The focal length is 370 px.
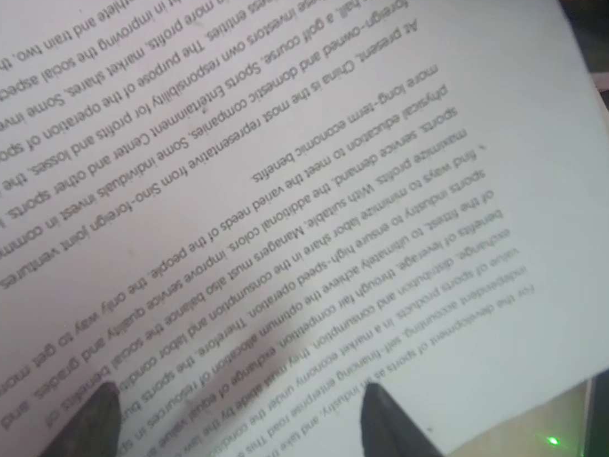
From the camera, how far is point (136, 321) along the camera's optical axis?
9.8 centimetres

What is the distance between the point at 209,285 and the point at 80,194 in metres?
0.043

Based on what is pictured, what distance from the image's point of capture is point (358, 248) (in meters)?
0.125

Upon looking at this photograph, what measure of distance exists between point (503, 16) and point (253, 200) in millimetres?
85

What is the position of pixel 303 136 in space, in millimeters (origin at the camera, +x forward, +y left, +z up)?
(113, 1, 26)

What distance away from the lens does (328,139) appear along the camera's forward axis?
11.5cm

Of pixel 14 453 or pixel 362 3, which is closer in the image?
pixel 14 453

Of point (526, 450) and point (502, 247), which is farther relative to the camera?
point (526, 450)

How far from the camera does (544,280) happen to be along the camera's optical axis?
14.1 centimetres

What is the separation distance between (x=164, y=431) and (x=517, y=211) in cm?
12.4

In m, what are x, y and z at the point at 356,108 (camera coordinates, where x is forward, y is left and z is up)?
(0.115, -0.015, 0.034)

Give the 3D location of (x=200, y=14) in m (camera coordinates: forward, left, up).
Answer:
(0.100, 0.030, 0.058)

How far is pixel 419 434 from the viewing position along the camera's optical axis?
0.272ft

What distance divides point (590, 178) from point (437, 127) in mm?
52

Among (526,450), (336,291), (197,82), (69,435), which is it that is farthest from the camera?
(526,450)

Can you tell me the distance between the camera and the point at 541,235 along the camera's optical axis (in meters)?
0.137

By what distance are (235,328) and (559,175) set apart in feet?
0.365

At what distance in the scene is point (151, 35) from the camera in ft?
0.311

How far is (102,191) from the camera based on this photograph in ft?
0.299

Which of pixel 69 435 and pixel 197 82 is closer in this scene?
pixel 69 435

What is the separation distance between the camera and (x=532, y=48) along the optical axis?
0.381ft

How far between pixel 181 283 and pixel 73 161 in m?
0.043

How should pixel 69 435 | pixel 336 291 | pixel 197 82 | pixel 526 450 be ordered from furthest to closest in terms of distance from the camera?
pixel 526 450 → pixel 336 291 → pixel 197 82 → pixel 69 435
